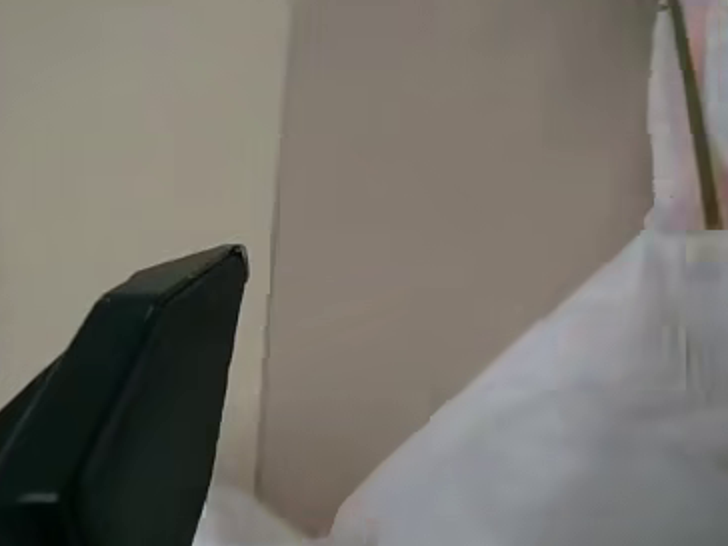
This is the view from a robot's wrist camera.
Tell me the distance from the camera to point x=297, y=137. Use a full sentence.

The camera sees point x=297, y=137 at a depth of 401 mm.

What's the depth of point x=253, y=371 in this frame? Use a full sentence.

The distance between the camera and point x=253, y=371 comes out to 343 mm.

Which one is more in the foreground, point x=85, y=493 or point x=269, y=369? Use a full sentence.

Between point x=85, y=493 and point x=269, y=369, the lens is nearest to point x=85, y=493.

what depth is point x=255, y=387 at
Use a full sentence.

In this image, the depth of point x=255, y=387 is roughly 337 mm.

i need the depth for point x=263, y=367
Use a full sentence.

In this image, the depth of point x=263, y=367 is roughly 341 mm.

